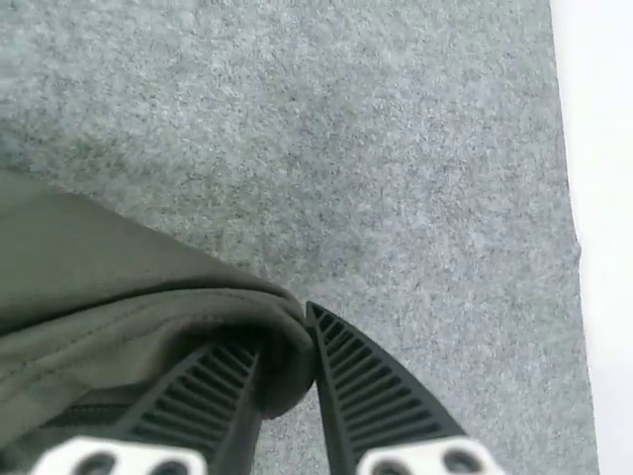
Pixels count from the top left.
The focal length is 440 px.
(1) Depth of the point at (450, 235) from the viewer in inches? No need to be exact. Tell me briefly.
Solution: I'd say 12 inches.
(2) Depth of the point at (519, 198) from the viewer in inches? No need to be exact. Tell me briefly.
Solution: I'd say 14 inches.
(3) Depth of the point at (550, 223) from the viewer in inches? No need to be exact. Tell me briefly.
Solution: I'd say 14 inches.
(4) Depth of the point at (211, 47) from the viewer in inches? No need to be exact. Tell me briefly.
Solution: I'd say 10 inches.
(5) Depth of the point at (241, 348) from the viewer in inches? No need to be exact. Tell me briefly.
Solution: I'd say 4 inches.
